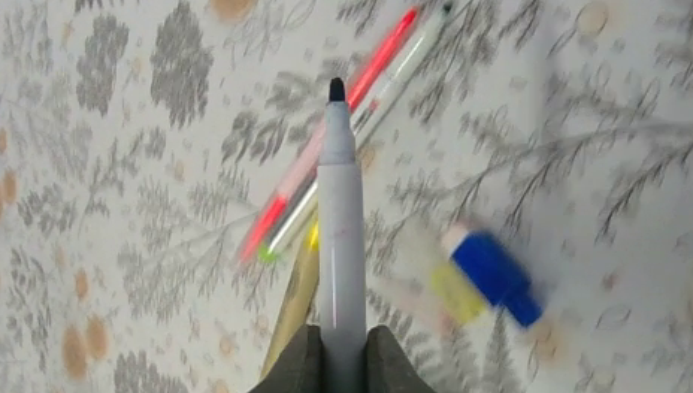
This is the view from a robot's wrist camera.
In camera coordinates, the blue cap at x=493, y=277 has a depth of 20.0cm.
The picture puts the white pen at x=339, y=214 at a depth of 12.8cm.
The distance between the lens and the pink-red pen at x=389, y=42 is 23.4cm.
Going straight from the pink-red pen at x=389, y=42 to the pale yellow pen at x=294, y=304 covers 11.7cm.
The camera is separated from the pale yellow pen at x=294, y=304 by 27.9cm.
